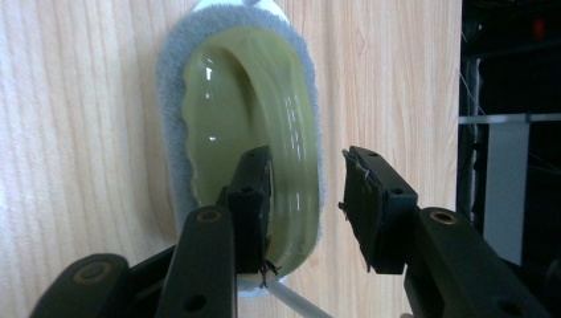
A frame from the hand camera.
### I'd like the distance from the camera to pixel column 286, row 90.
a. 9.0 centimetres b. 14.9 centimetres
a

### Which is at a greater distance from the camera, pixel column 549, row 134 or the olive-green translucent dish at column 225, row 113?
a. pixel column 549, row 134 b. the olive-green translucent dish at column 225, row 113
a

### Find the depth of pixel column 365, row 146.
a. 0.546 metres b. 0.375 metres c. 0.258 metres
c

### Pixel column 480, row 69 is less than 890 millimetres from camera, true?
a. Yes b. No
b

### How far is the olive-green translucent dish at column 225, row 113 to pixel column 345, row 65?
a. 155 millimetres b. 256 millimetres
a

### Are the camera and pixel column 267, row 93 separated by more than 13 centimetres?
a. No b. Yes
a

